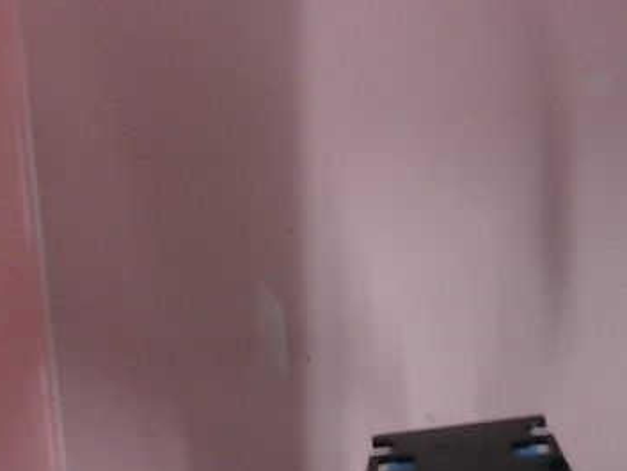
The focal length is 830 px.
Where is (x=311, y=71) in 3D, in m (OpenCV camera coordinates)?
(0.000, -0.034, 0.174)

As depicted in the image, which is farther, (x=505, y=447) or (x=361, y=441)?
(x=361, y=441)

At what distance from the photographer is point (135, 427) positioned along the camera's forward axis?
19.1 centimetres

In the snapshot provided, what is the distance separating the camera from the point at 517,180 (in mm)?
174

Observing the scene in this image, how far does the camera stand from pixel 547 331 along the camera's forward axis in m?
0.18

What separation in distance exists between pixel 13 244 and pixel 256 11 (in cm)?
6.9

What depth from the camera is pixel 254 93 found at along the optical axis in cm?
17.5

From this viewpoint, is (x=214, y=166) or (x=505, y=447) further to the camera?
(x=214, y=166)

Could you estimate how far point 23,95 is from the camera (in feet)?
0.58

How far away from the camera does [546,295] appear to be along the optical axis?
178 mm

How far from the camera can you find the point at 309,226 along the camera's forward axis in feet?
0.59

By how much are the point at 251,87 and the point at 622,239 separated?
0.282 ft

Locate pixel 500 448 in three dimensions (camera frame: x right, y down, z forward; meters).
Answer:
(0.035, 0.040, 0.150)

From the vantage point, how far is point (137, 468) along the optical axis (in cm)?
19.3

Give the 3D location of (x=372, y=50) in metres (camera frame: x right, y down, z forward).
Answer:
(0.012, -0.038, 0.172)

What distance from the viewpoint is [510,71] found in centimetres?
17.0

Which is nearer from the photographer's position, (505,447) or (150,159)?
(505,447)

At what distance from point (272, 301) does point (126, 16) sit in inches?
2.59

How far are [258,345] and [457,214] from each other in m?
0.05

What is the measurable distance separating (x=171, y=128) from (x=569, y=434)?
11.2 centimetres

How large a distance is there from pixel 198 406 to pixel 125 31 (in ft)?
0.27
